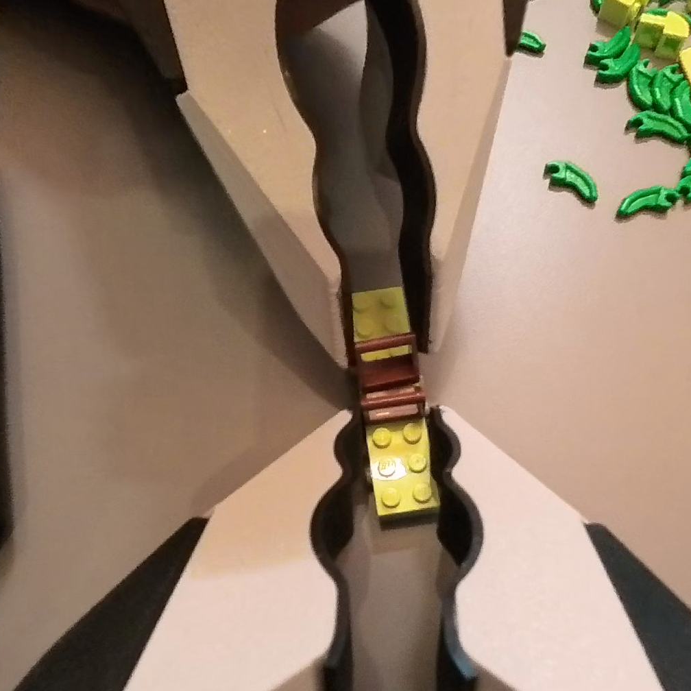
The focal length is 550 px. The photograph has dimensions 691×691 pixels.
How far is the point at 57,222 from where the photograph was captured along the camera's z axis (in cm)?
20.0

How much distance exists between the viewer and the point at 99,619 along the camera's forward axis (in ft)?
0.239

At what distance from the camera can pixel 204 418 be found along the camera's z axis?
0.162 metres

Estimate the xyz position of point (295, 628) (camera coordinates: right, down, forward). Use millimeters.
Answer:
(-7, 39, 69)

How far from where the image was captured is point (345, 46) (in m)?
0.223

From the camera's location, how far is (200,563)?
8.2 cm

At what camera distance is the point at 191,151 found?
208mm

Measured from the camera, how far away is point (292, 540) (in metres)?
0.086

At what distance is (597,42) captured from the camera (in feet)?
0.681

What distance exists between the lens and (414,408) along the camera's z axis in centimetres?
14.1

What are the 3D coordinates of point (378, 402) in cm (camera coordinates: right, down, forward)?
(0.9, 1.7, 14.0)
